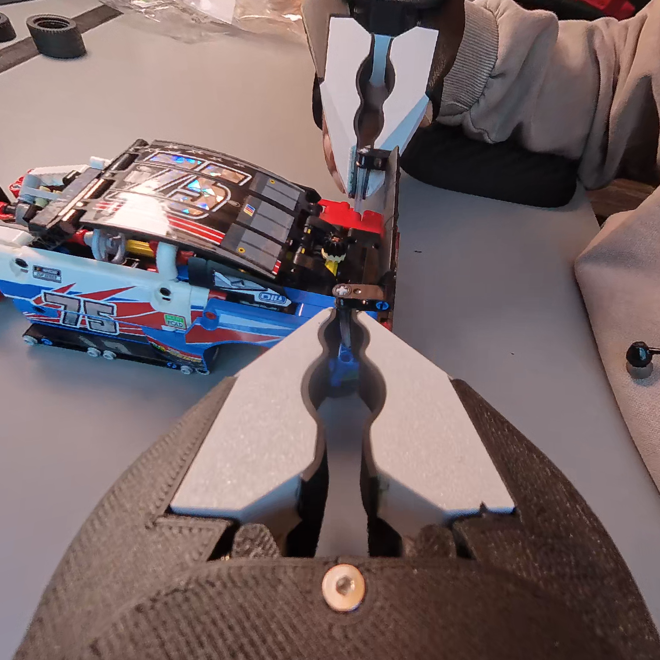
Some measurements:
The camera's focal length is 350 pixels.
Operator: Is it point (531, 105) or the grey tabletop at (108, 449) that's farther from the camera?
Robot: point (531, 105)
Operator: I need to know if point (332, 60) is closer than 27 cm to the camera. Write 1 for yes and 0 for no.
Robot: 1
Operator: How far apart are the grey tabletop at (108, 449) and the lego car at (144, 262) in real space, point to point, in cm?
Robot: 9.2 cm
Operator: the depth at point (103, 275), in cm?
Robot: 16.6 cm
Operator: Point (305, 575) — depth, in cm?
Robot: 5.0 cm
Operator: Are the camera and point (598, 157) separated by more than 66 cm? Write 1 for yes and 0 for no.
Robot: 0
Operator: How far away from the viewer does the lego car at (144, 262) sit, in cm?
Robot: 18.6 cm
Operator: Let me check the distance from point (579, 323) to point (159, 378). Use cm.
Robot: 28.4 cm
